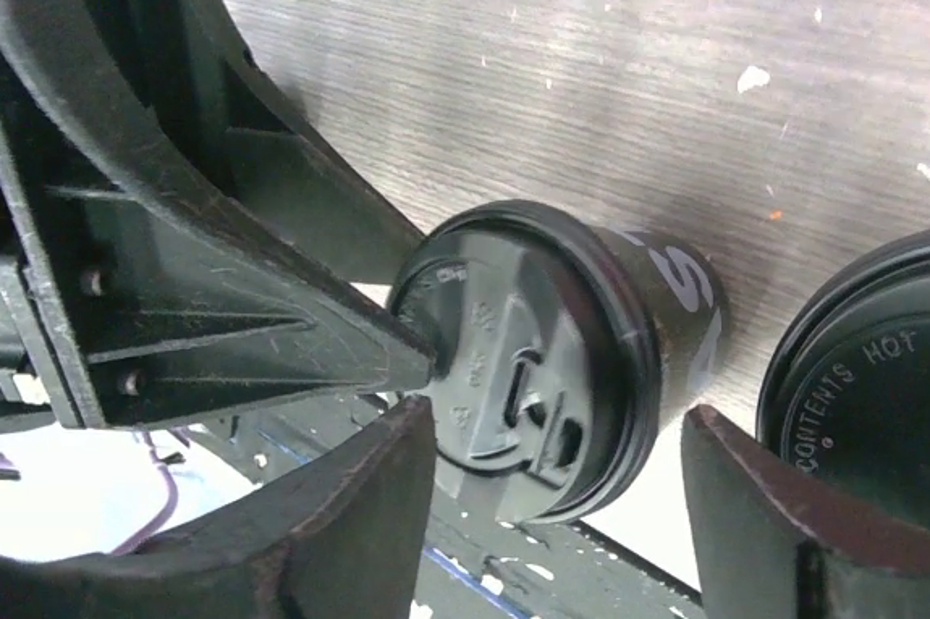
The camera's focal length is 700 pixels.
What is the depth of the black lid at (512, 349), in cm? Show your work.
Actual span ≈ 7.6 cm
Edges: (479, 226), (558, 519)
Apparent span = √((558 - 479)² + (519 - 226)²) = 303 px
Distance = focal length × actual span / apparent span = 700 × 7.6 / 303 = 17.6 cm
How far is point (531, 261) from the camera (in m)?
0.167
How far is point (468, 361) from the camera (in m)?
0.184
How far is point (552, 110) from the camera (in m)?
0.279
